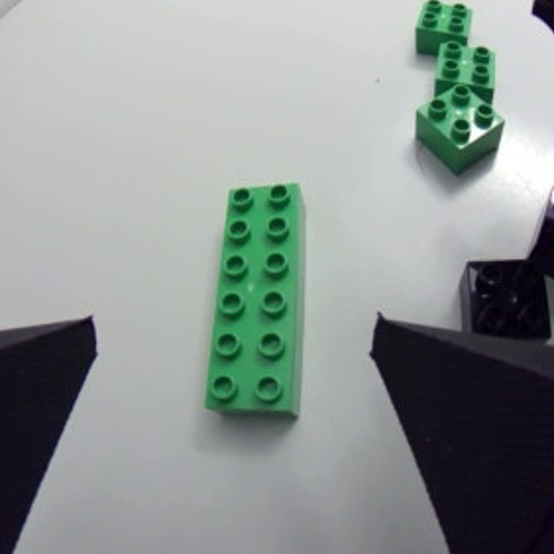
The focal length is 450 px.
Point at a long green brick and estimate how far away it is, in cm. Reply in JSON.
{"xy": [258, 315], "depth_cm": 16.2}
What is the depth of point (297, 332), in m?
0.16
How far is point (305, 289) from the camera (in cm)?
18.3
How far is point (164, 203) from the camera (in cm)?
23.2
